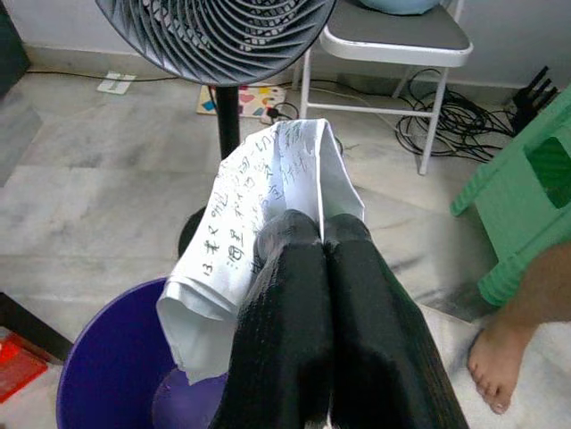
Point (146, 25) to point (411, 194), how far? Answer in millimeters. About 870 mm.
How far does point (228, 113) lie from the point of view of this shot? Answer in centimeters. About 61.1 cm.
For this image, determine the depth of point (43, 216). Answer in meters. About 0.935 m.
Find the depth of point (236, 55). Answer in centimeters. About 40.4 cm.
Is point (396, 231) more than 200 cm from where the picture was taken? No.
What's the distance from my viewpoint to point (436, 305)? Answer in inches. About 34.2 in.
